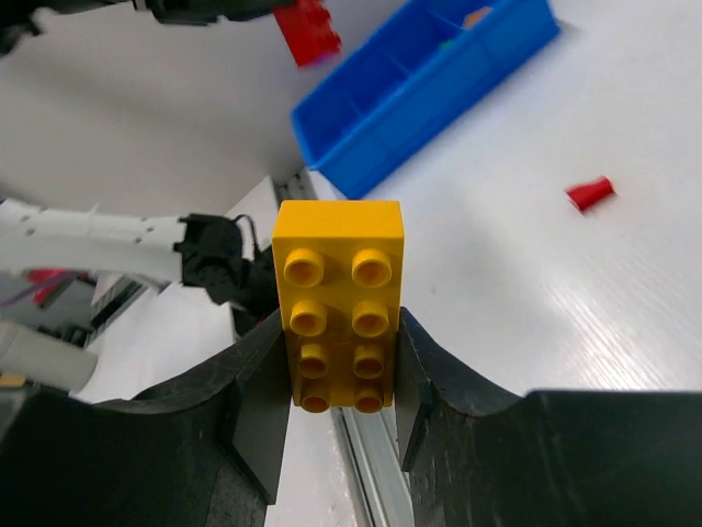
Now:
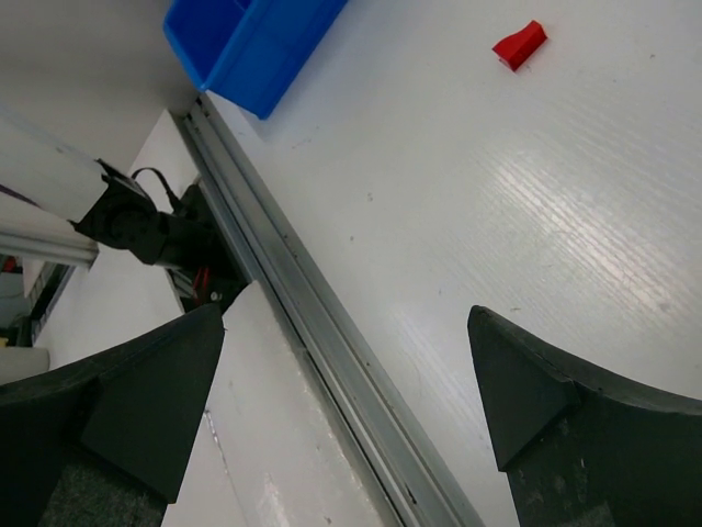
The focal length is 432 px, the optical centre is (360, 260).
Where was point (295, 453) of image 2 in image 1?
[308, 510]
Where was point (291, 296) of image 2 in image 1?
hidden
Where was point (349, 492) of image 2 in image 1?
out of view
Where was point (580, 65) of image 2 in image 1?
[640, 220]
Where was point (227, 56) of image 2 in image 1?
[339, 148]
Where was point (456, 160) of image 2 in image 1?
[517, 275]
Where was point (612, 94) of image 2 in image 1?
[665, 250]
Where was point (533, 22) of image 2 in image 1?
[603, 177]
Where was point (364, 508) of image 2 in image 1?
out of view
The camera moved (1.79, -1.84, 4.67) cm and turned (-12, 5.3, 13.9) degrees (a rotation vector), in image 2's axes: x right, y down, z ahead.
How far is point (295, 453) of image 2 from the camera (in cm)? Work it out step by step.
Same point in image 1: (308, 510)
Lens distortion: small
Without the rotation = (308, 510) rotated by (12, -5.3, -13.9) degrees = (320, 412)
Parallax in y = 412 - 453 = -41 px
Pixels from centre = 412 - 260 = 152 px
Depth = (focal length · move down - pixels from centre · move ahead) / parallax = (432 · (-1.84) - 152 · 4.67) / (-41) = (-794.88 - 709.84) / (-41) = -1504.72 / (-41) = 36.7 cm
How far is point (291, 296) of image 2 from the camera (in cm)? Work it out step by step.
Same point in image 1: hidden, so can't triangulate
Estimated depth ≈ 43.4 cm
